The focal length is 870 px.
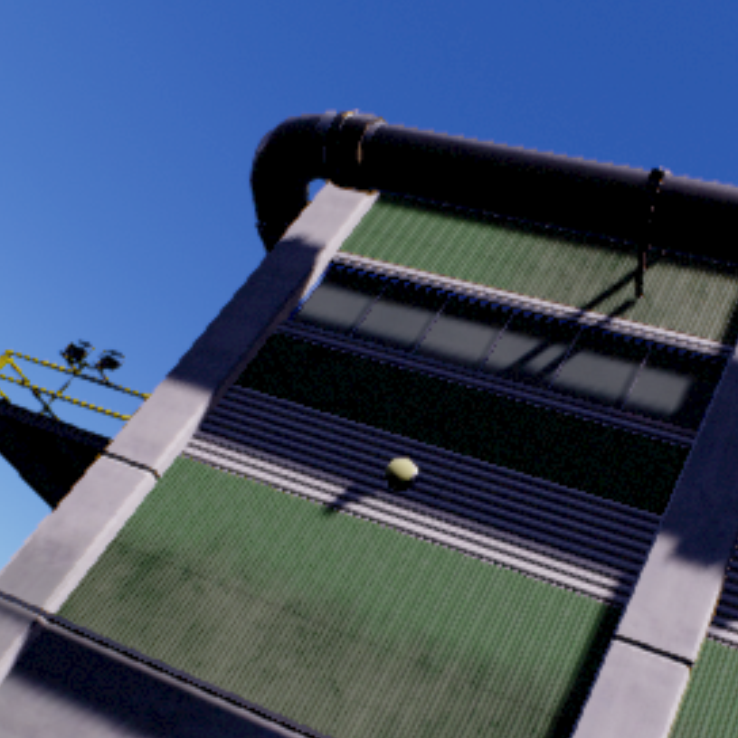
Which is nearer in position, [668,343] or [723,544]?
[723,544]

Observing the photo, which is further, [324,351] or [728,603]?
[324,351]

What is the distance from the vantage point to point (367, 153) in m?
15.0

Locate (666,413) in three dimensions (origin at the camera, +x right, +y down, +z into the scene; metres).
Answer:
(4.30, 0.64, 12.22)

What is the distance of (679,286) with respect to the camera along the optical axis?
13739 mm

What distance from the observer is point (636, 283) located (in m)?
13.6

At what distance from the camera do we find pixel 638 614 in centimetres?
979

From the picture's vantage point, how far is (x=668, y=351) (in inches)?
511

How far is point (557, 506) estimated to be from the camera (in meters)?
11.4

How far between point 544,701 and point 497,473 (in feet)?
11.3

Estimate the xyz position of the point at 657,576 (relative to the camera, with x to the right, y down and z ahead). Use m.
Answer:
(3.55, 2.53, 10.09)

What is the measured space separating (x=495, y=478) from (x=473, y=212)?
230 inches

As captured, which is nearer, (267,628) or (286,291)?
(267,628)

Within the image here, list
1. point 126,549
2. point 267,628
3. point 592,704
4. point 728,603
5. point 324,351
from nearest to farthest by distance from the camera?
point 592,704, point 728,603, point 267,628, point 126,549, point 324,351

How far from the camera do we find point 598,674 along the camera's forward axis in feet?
30.9

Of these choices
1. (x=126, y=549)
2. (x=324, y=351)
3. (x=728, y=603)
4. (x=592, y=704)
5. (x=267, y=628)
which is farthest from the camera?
(x=324, y=351)

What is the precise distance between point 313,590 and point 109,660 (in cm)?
274

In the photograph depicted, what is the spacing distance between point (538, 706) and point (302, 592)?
3495 millimetres

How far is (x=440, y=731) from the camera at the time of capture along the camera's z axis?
9544 mm

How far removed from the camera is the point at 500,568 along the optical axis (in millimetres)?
10892

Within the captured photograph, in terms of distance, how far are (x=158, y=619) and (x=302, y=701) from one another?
2418mm

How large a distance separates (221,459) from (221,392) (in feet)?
4.18

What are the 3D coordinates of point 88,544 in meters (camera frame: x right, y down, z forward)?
(-3.84, 2.48, 12.34)
